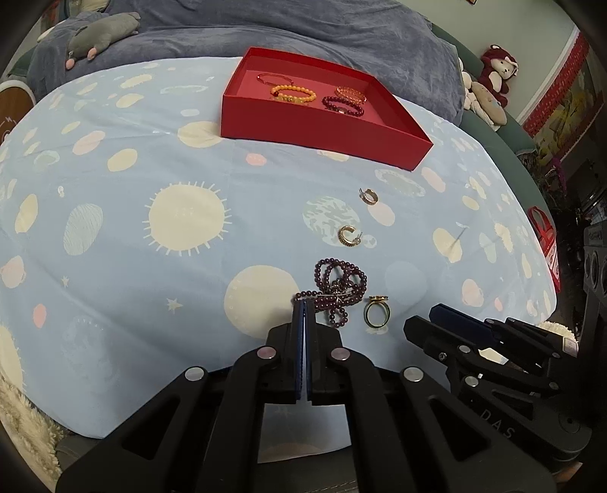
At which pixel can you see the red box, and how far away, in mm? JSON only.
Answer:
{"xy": [322, 133], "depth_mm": 217}

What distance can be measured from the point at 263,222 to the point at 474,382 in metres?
0.167

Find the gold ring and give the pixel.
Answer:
[377, 312]

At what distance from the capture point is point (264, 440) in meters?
0.096

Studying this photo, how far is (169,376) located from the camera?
0.334 ft

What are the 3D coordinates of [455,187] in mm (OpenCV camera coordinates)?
(237, -92, 300)

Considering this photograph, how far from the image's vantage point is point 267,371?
73mm

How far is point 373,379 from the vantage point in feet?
0.211

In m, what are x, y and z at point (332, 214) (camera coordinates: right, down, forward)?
(0.024, -0.027, 0.195)

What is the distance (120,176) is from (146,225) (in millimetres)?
68

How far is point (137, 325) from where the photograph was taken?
0.110 metres

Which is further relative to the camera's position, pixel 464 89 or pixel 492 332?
pixel 464 89

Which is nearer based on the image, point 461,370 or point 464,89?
point 461,370

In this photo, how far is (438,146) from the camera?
0.368m

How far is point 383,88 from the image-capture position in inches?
12.74

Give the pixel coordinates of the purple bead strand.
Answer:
[339, 290]

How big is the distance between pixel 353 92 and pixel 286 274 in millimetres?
391

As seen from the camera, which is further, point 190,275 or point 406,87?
point 406,87

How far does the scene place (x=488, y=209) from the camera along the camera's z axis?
30.8 centimetres

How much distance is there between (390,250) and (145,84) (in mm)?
423
